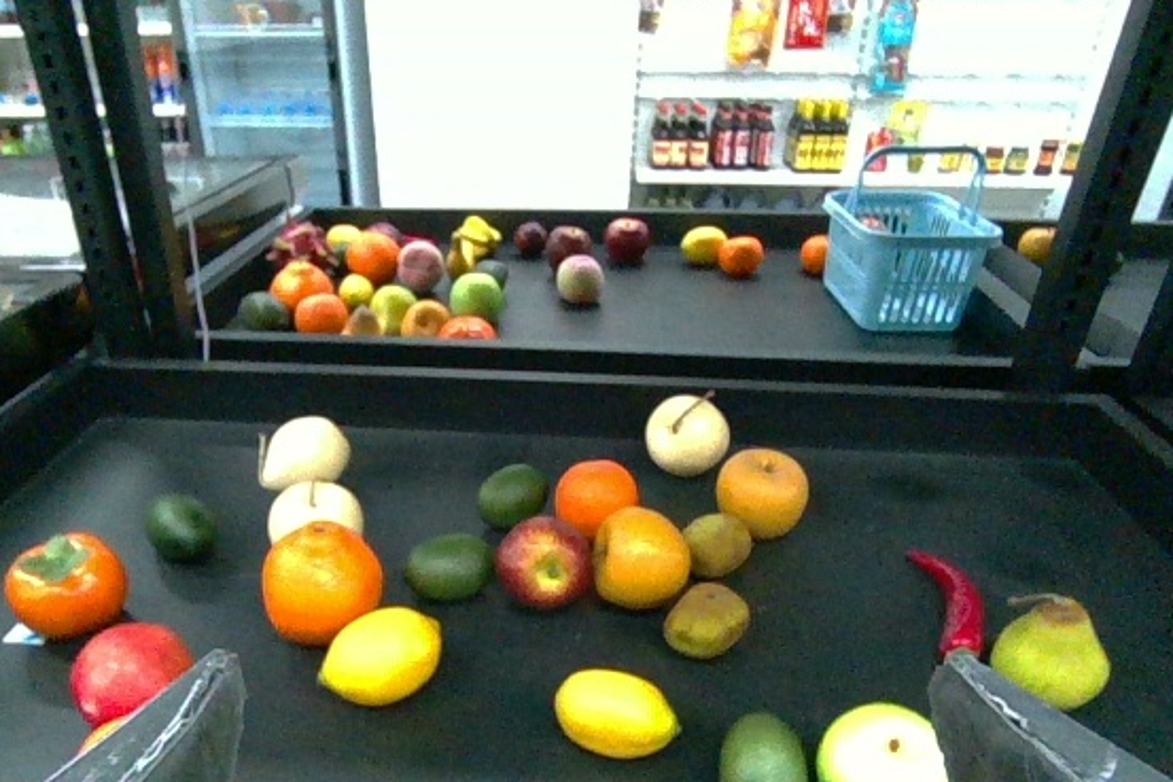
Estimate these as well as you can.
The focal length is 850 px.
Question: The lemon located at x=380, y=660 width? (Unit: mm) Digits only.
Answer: 76

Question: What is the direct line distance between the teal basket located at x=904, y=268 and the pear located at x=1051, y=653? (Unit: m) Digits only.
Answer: 0.846

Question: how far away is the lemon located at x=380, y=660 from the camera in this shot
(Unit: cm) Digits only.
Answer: 61.1

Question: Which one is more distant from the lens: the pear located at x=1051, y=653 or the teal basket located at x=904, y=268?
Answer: teal basket

